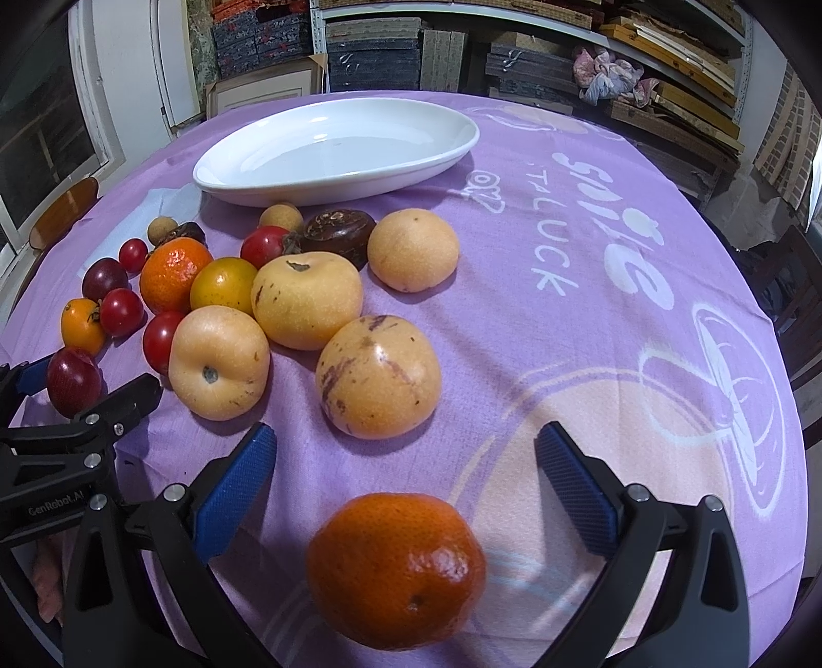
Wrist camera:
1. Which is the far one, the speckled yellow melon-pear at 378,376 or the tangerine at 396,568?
the speckled yellow melon-pear
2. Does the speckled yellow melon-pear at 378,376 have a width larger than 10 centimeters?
no
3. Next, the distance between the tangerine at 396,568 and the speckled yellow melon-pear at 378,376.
0.055 meters
